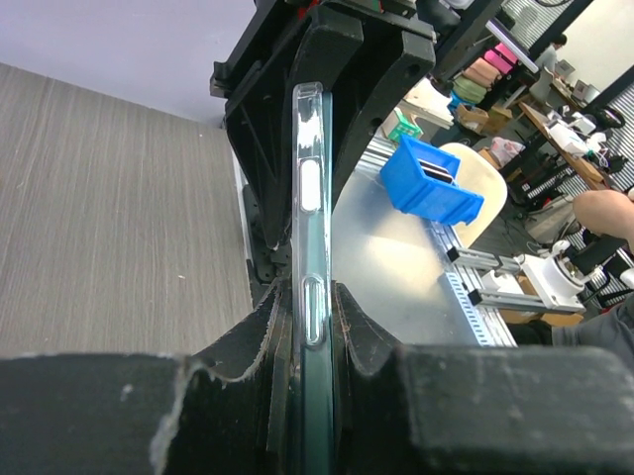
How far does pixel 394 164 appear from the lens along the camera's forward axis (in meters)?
0.914

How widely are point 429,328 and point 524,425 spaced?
712mm

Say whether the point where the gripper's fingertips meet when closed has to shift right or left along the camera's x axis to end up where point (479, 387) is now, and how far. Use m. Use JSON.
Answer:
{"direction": "right", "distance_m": 0.017}

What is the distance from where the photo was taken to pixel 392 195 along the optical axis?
91.0cm

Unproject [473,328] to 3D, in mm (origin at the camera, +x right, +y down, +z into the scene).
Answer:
(309, 176, 771)

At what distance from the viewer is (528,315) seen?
3.510 ft

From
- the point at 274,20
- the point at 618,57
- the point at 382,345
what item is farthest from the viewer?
the point at 618,57

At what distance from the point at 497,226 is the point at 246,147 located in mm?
3596

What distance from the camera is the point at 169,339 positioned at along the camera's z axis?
45.1cm

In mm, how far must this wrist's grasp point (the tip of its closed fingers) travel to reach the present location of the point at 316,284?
40

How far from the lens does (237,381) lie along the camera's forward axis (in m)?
0.042

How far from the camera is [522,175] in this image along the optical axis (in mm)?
3902

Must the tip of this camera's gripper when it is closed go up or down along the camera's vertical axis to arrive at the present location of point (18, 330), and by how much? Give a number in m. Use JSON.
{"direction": "down", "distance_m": 0.071}

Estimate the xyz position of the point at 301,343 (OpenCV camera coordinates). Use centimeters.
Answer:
(-0.4, 2.7, 10.2)

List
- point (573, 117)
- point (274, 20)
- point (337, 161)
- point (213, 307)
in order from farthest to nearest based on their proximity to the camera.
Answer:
point (573, 117) → point (213, 307) → point (337, 161) → point (274, 20)

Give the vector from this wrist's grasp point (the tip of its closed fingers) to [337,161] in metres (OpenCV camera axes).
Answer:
(0.013, -0.059, 0.054)

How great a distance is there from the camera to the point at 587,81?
16.475 ft

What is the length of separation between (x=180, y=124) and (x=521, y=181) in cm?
401.8

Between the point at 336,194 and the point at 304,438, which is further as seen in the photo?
the point at 336,194

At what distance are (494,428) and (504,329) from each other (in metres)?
0.905

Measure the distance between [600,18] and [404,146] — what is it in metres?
5.547

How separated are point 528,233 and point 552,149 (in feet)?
2.612

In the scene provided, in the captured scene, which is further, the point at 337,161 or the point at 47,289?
the point at 47,289

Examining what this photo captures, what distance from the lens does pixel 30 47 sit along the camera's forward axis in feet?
1.981

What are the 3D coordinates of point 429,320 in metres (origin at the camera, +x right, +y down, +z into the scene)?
(0.206, 0.149, 0.717)

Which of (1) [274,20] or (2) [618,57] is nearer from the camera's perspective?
(1) [274,20]

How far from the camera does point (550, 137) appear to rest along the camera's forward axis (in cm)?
261.3
